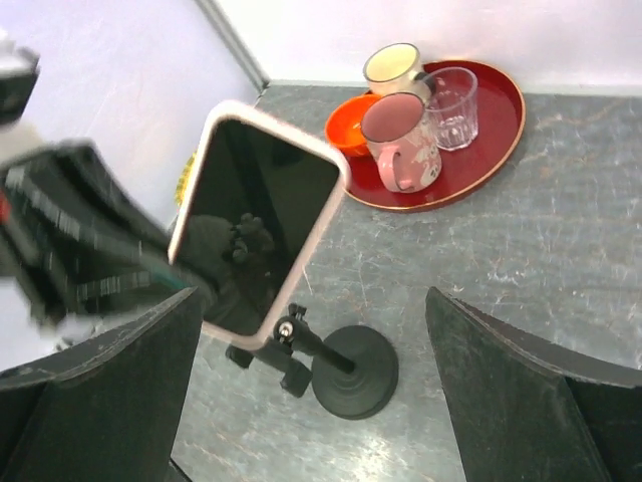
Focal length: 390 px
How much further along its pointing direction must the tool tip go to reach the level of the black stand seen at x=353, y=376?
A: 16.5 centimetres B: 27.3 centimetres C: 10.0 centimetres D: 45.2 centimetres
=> C
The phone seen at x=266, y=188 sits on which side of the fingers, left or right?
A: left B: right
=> A
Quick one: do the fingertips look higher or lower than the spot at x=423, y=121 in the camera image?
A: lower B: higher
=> A
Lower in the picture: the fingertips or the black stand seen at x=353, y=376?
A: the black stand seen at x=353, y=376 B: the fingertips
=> A
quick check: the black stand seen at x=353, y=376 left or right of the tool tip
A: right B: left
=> A
